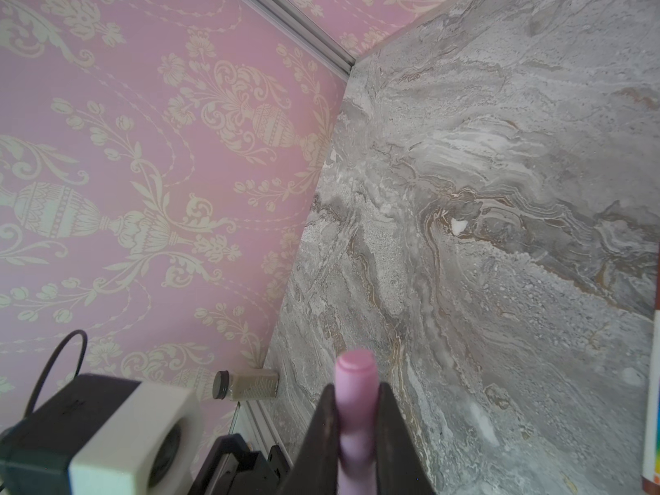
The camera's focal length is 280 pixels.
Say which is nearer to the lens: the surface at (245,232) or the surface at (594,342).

the surface at (594,342)

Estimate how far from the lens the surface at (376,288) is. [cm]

approximately 38.9 centimetres

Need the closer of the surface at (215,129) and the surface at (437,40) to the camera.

the surface at (437,40)

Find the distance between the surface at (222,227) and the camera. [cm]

approximately 61.2 centimetres

